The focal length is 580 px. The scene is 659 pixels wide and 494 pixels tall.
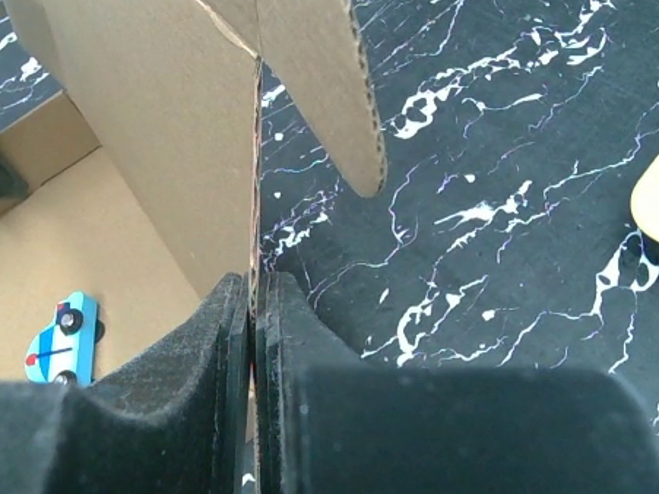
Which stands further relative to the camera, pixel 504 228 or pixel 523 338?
pixel 504 228

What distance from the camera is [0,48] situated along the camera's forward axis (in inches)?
20.19

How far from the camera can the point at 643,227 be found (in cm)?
31.0

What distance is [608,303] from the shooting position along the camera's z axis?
323 millimetres

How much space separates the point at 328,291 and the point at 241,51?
0.233 m

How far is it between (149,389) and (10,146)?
1.271ft

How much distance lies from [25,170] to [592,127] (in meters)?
0.395

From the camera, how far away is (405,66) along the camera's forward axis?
16.48 inches

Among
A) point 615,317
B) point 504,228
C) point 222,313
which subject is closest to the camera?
point 222,313

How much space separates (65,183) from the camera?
0.424 meters

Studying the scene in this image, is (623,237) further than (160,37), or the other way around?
(623,237)

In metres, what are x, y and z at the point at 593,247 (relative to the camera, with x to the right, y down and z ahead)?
(0.150, 0.000, 0.338)

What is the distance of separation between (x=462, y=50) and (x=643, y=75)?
11.8 centimetres

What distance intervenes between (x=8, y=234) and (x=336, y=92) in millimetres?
388

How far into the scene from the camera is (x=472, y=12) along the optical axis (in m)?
0.430

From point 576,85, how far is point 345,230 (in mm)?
182

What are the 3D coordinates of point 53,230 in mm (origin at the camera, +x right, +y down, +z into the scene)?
(-203, -12, 407)

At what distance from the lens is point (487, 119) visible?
0.387 metres

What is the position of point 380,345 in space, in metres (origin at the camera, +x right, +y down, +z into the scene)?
(0.029, 0.056, 0.333)

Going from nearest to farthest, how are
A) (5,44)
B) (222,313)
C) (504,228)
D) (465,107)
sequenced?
(222,313), (504,228), (465,107), (5,44)

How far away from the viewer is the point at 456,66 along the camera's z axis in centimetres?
41.1

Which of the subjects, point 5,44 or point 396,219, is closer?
point 396,219

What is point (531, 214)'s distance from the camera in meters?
0.353
